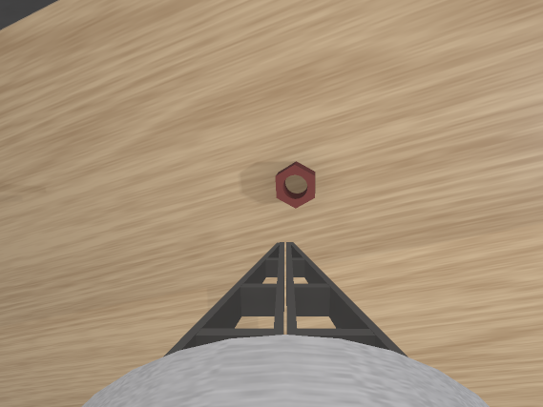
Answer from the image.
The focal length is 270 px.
Of the nut seen at (289,194) and the point at (120,286), the one with the larger depth is the point at (120,286).
In the depth comparison of the point at (527,176) and the point at (143,232), the closer one is the point at (527,176).
From the lens, the point at (535,132) is about two hundred twenty-eight millimetres away.
Out of the point at (165,339) and the point at (139,235), the one further from the camera is the point at (165,339).
Measured in 3D, the distance from the nut seen at (289,194) to the point at (535,132) is two hundred twenty-eight millimetres.
In camera coordinates, the point at (207,234) has a depth of three hundred seventeen millimetres.
From the point at (207,234) to the point at (143,232) it is eighty-two millimetres.
The distance separating the point at (120,286) and the point at (527,176) is roughly four hundred eighty-two millimetres.
